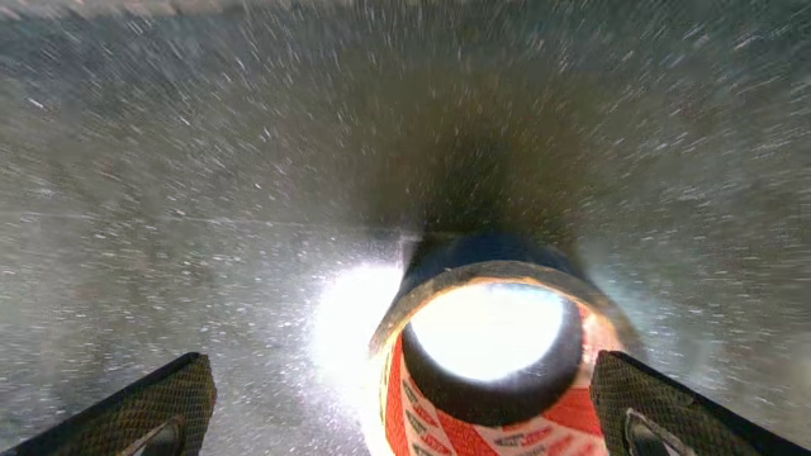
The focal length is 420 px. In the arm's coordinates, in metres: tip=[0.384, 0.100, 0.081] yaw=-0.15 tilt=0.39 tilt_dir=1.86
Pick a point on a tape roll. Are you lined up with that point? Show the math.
Tape roll: at (497, 348)
Where the gripper would land: (419, 324)
Error right in the image: about 0.026 m
Error up in the image: about -0.029 m
Image right, in the arm's axes = (cos(yaw), sin(yaw)) = (cos(-0.15), sin(-0.15)) = (0.989, -0.149)
Image up, in the arm's axes = (-sin(yaw), cos(yaw)) = (0.149, 0.989)
Move = error right * image right + error up * image up = 0.026 * (0.989, -0.149) + (-0.029) * (0.149, 0.989) = (0.021, -0.033) m
Target = tip + move = (0.384, 0.100) + (0.021, -0.033) = (0.405, 0.067) m
Distance to move = sqrt(0.021^2 + (-0.033)^2) = 0.039 m
Lined up (within 0.02 m)? 0.039 >= 0.02, so no
